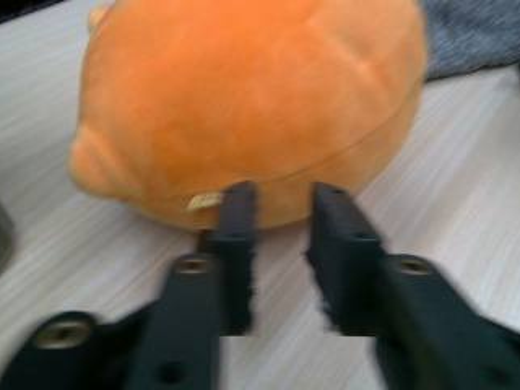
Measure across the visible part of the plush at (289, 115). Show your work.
Real span: about 12.8 cm
Edge pixels: (78, 115), (415, 115)
Span in pixels = 415 - 78 = 337 px
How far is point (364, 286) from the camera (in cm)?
7.9
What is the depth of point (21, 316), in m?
0.15
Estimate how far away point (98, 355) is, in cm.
6.0
